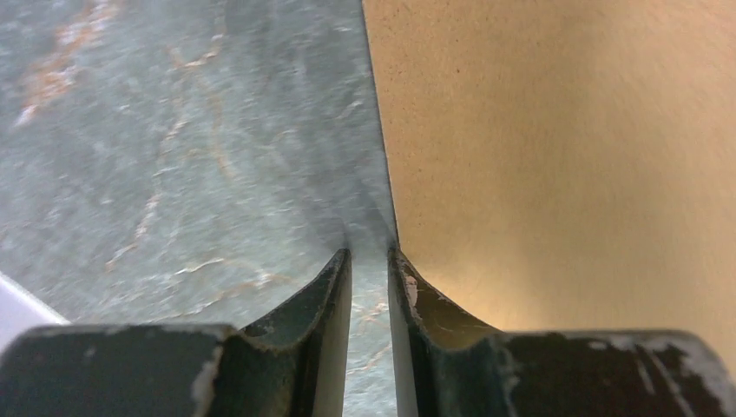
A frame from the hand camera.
depth of the spot at (x=440, y=46):
4 inches.
farther one between the spot at (x=423, y=76) and the spot at (x=527, y=244):
The spot at (x=527, y=244).
the spot at (x=187, y=103) depth estimate:
5 inches.
range the spot at (x=423, y=76) to the spot at (x=187, y=103):
3 inches.
